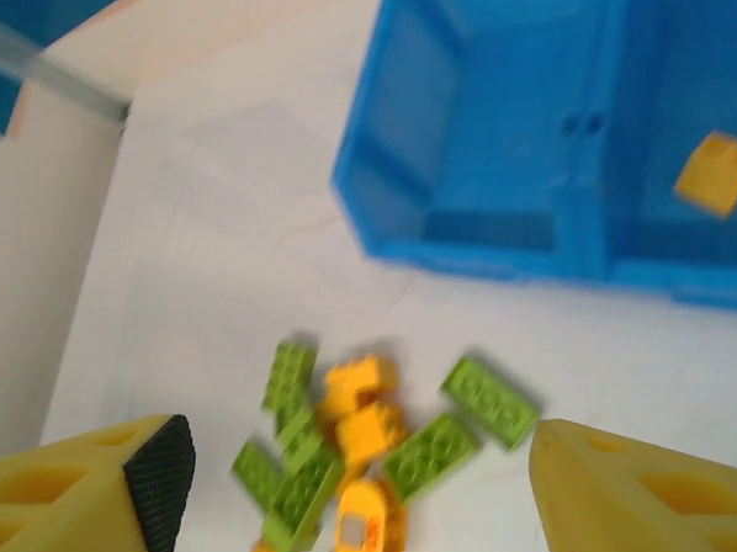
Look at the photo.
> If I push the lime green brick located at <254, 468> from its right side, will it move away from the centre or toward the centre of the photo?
away from the centre
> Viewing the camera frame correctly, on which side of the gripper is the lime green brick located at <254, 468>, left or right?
left
